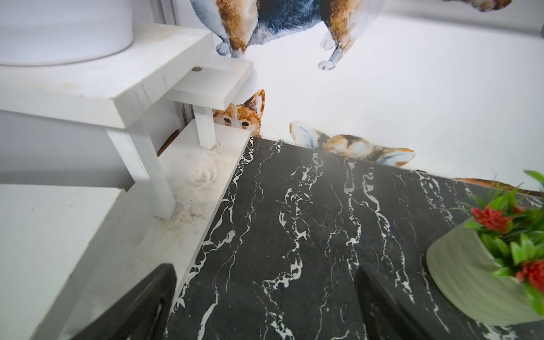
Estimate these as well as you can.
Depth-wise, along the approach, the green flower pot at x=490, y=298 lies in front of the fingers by 6.1 cm.
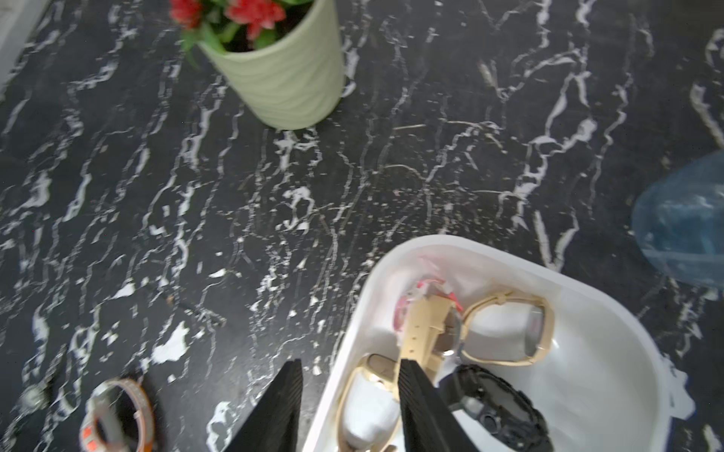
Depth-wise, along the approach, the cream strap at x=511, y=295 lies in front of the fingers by 8.7 cm.
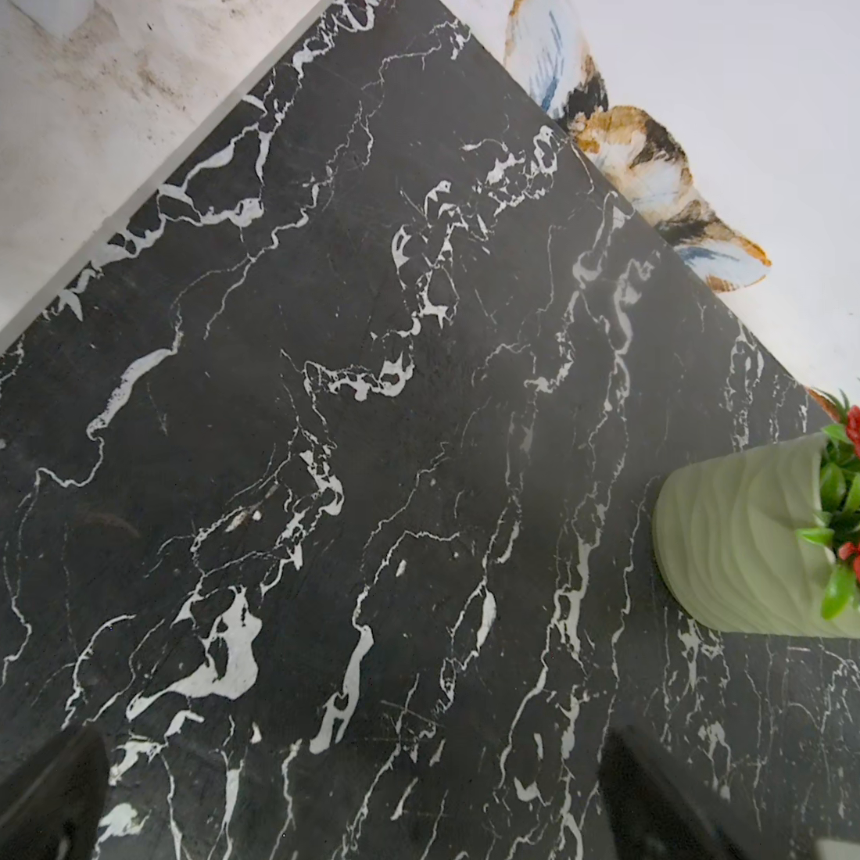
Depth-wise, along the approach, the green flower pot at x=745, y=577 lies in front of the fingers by 15.8 cm.
